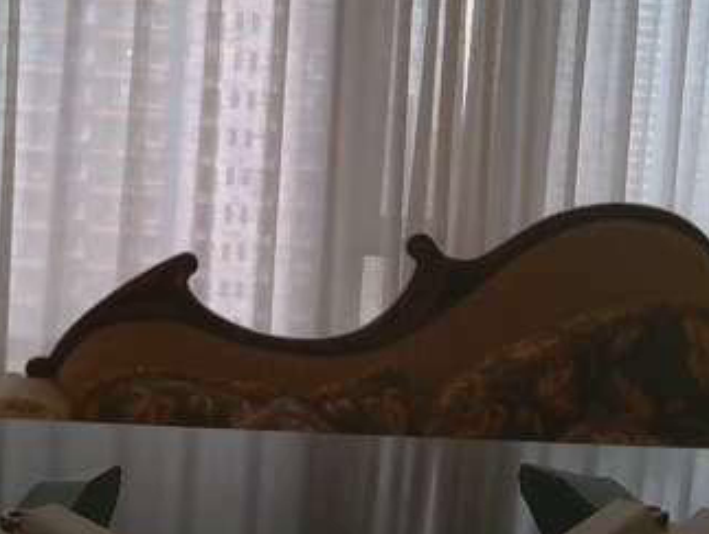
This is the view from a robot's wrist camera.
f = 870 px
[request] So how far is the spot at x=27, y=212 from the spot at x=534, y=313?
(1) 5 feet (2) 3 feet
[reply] 1
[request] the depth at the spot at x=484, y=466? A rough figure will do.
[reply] 2 feet
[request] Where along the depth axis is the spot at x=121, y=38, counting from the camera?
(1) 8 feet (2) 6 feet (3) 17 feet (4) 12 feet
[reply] 1
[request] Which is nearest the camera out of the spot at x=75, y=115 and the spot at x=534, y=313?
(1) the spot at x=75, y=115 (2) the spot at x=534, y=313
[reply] 2
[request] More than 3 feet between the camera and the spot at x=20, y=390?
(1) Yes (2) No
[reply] 1
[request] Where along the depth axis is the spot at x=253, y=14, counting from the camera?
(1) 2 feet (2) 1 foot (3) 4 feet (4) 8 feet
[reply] 4
